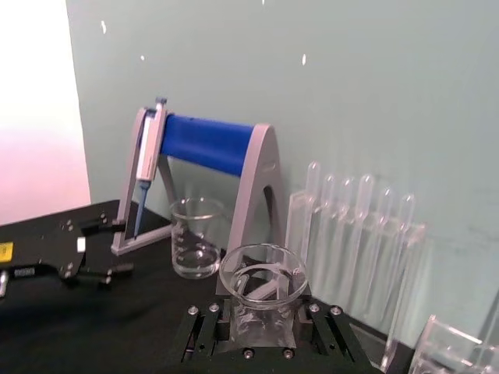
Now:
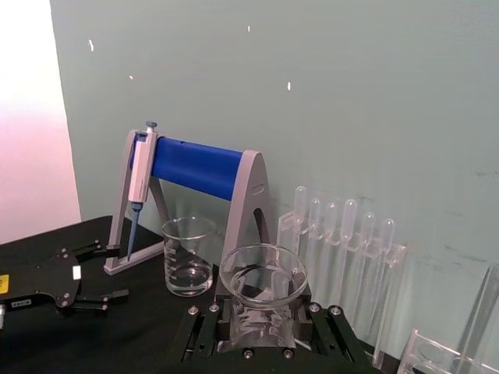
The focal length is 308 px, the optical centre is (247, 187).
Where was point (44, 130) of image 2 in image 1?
[56, 113]
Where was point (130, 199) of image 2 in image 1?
[138, 176]
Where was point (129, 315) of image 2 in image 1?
[135, 294]
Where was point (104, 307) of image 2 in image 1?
[108, 280]
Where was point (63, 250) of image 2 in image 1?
[68, 222]
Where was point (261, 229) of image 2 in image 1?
[271, 207]
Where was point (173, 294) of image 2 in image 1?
[179, 276]
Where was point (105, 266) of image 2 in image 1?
[112, 247]
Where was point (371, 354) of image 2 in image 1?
[384, 342]
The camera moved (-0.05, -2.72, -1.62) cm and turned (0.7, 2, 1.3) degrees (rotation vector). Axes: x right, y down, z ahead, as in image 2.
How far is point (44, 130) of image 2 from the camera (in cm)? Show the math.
In image 1: (56, 113)
Lens distortion: small
Corrected for the turn = (56, 113) rotated by (-0.7, -2, -1.3) degrees = (40, 120)
Shift in y = 120 - 130 = -10 px
Pixels from centre = 120 - 187 = -67 px
Depth = (focal length · move down - pixels from centre · move ahead) / shift = (308 · (-2.72) - (-67) · (-1.62)) / (-10) = (-837.76 - 108.54) / (-10) = -946.3 / (-10) = 94.6 cm
